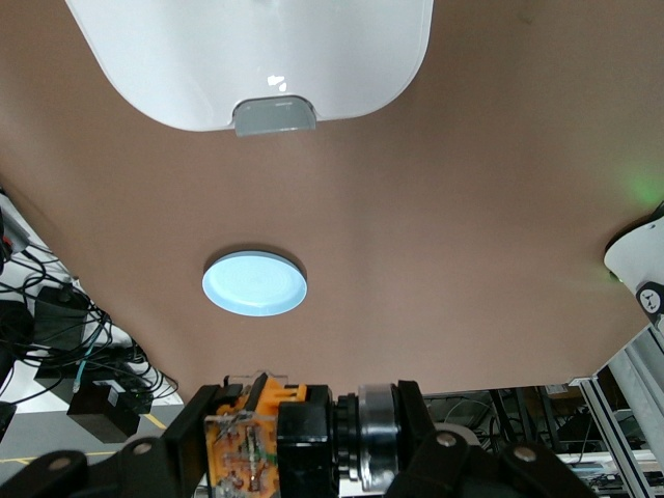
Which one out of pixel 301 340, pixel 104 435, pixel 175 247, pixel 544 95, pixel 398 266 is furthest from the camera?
pixel 104 435

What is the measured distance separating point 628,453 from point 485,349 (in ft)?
2.476

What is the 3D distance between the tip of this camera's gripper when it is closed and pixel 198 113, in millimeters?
247

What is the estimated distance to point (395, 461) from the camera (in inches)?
4.89

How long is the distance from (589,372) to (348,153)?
108.5 centimetres

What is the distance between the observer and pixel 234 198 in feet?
1.936

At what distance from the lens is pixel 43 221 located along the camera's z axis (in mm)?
607

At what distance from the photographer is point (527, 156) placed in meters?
0.556

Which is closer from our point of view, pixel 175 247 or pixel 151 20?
pixel 151 20

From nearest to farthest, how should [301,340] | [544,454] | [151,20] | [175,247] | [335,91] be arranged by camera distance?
[544,454] → [151,20] → [335,91] → [175,247] → [301,340]

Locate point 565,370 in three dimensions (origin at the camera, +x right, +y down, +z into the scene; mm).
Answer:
(668, 347, 1147)

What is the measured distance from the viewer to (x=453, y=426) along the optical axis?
0.385ft

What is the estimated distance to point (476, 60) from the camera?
1.479 feet

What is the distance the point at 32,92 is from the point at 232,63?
0.321 m

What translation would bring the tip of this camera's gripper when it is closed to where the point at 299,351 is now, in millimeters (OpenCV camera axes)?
(-74, 184, 809)

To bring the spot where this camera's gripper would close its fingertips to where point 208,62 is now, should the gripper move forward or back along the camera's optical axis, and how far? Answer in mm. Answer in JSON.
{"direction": "forward", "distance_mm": 124}

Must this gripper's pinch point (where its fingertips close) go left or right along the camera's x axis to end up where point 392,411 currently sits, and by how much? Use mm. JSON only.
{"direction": "right", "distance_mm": 30}

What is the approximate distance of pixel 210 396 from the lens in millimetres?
143

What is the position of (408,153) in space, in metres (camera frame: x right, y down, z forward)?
(0.100, -0.132, 0.542)

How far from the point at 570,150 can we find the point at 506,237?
0.585 ft

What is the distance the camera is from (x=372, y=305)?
83.1cm

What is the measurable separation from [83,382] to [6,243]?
48.5cm

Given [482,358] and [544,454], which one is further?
[482,358]

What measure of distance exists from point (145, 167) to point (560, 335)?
977mm

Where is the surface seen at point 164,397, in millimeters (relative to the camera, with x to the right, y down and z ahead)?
(-490, 425, 1150)

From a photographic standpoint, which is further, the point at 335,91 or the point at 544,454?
the point at 335,91

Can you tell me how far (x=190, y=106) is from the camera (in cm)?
31.2
